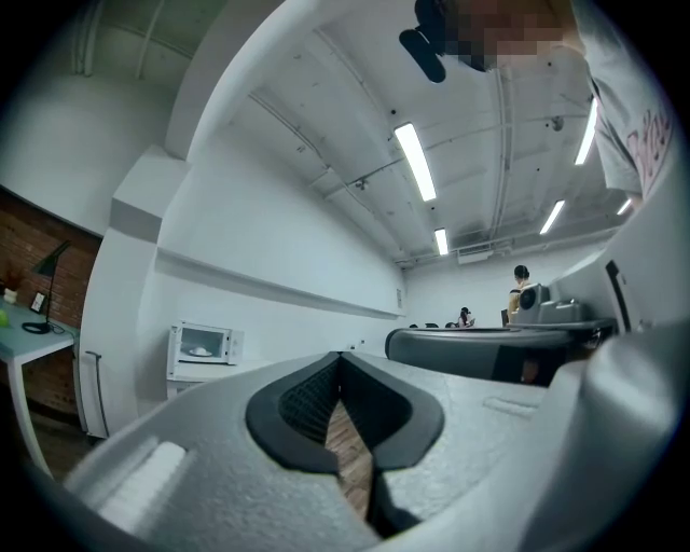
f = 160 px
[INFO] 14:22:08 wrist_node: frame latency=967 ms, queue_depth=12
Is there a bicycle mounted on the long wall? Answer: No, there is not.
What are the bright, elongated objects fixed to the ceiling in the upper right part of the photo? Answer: Ceiling light fixtures
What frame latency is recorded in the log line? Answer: 967 ms
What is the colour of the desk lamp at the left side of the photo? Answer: Black
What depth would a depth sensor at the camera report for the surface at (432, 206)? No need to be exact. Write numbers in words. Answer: Two hundred ninety-nine centimetres
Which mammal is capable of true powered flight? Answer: The bat is the only mammal capable of true powered flight.
